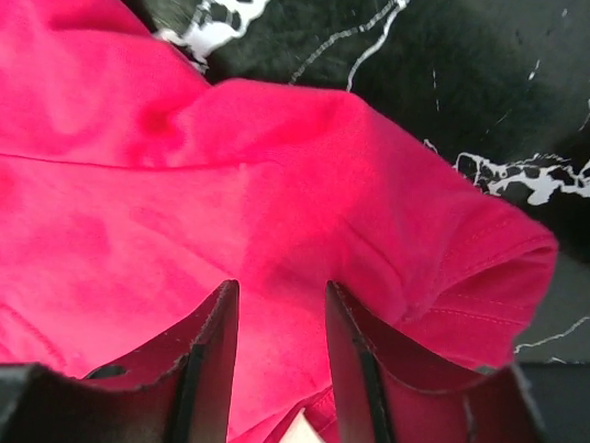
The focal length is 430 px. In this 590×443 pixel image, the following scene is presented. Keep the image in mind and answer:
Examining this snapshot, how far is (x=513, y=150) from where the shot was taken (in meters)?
0.148

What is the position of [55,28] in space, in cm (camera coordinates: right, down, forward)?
(-8.0, -6.4, 14.2)

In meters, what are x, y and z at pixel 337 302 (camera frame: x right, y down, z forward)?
(0.012, 0.023, 0.122)

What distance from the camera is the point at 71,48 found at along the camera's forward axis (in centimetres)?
14.1

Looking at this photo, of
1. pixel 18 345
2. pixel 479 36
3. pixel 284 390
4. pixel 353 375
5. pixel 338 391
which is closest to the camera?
pixel 353 375

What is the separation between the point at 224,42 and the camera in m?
0.150

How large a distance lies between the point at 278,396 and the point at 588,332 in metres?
0.122

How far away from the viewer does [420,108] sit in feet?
0.487

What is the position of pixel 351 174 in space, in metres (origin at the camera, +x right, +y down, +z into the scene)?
(0.018, -0.015, 0.138)

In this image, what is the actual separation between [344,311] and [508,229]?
64 millimetres

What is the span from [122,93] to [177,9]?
1.41 inches

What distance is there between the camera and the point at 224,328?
0.365 ft

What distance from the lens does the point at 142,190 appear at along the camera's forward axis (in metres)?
0.160

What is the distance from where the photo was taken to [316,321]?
0.520 feet

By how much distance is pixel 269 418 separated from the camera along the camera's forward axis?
180 mm

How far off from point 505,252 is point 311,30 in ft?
0.316

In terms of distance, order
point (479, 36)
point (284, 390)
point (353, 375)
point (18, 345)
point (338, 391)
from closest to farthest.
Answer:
point (353, 375), point (338, 391), point (479, 36), point (284, 390), point (18, 345)

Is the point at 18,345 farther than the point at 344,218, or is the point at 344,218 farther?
the point at 18,345

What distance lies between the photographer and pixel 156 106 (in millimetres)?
144

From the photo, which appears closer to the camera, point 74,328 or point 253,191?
point 253,191

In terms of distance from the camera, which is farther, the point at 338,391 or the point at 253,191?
the point at 253,191

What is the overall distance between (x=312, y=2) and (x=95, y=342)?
0.537 feet

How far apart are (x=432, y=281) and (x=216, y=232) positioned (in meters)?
0.078
